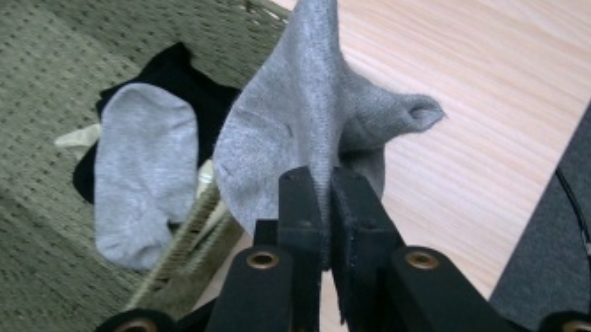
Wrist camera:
the grey sock @ (146, 162) real-world length = 14.5 centimetres
breadth of the grey sock @ (146, 162) = 7.5 centimetres
